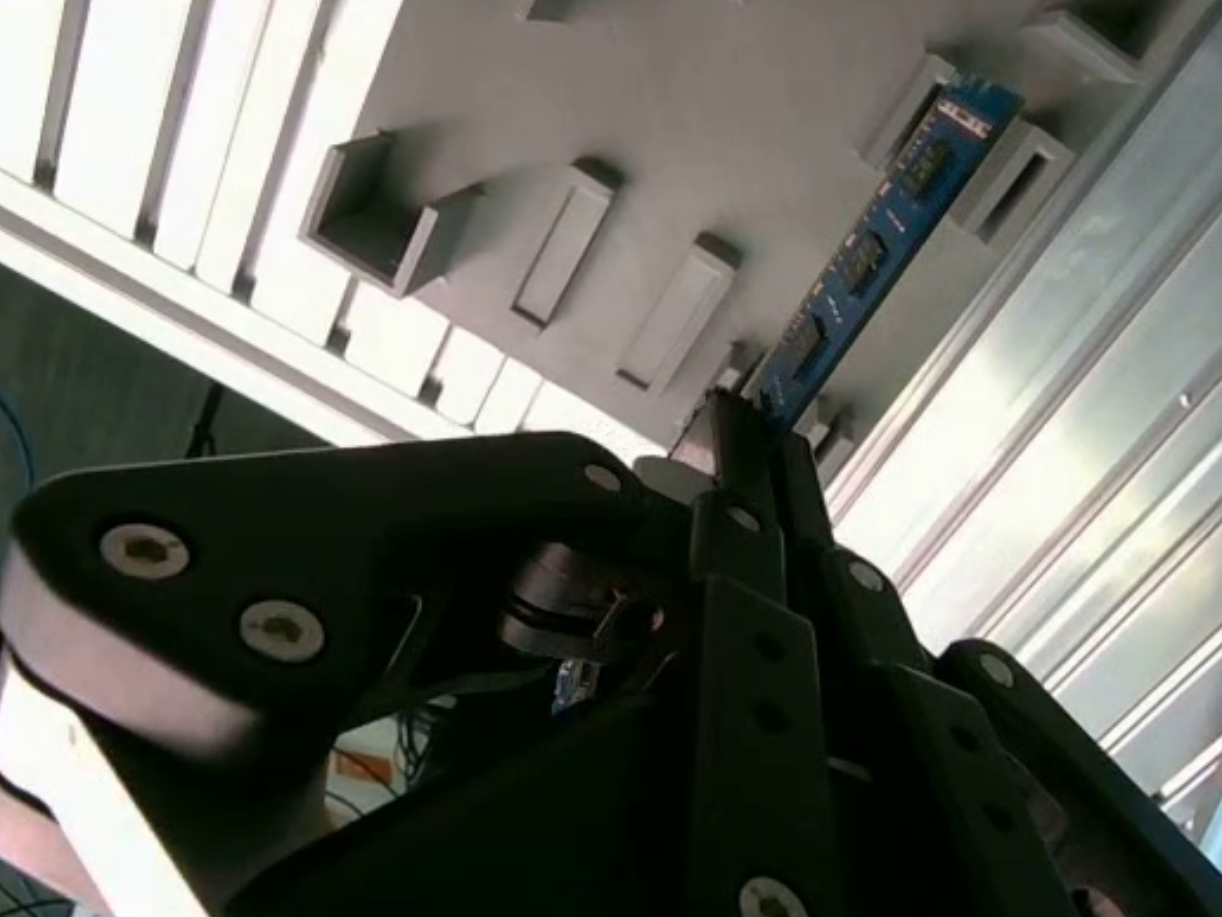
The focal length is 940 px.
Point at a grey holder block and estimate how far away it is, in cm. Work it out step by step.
Pixel: (396, 247)
Opposite edges: (321, 173), (453, 255)
Span in pixels = √((453 − 321)² + (255 − 173)²) = 155 px
True span ≈ 4.9 cm
Depth = focal length × true span / span in pixels = 940 × 4.9 / 155 = 29.7 cm
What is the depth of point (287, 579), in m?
0.079
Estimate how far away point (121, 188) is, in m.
0.341
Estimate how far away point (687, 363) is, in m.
0.336
